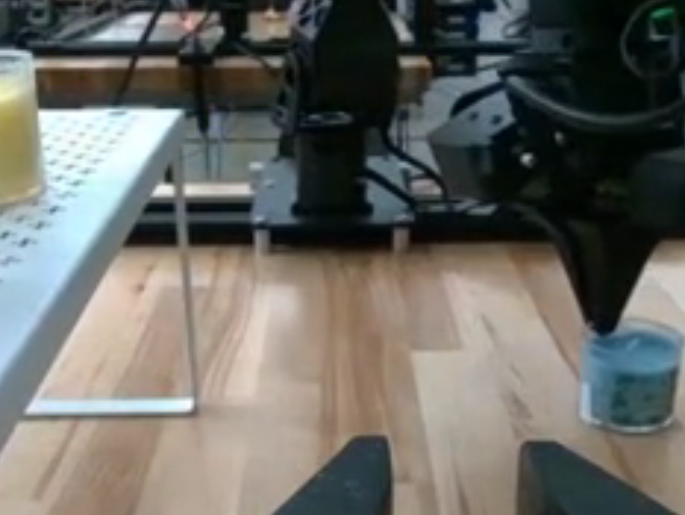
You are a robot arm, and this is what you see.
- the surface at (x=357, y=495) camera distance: 0.09 metres
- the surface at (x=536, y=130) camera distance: 0.43 metres
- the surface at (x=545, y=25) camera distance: 0.44 metres
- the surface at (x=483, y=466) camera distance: 0.45 metres
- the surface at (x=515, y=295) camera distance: 0.66 metres
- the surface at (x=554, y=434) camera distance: 0.48 metres
